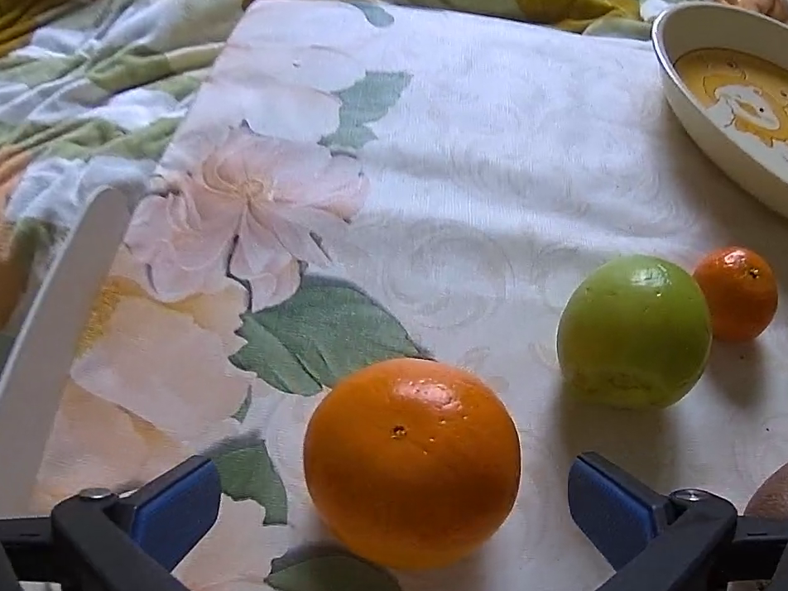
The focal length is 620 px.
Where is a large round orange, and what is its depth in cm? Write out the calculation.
Pixel: (411, 449)
Opposite edges: (304, 463), (520, 463)
Size in pixels = 520 - 304 = 216 px
Physical size ≈ 5.6 cm
Depth = focal length * physical size / size in pixels = 620 * 5.6 / 216 = 16.1 cm
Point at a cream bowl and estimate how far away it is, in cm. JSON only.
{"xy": [692, 26], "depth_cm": 31.8}
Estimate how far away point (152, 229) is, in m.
0.228
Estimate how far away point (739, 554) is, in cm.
8.3
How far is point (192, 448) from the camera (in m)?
0.188
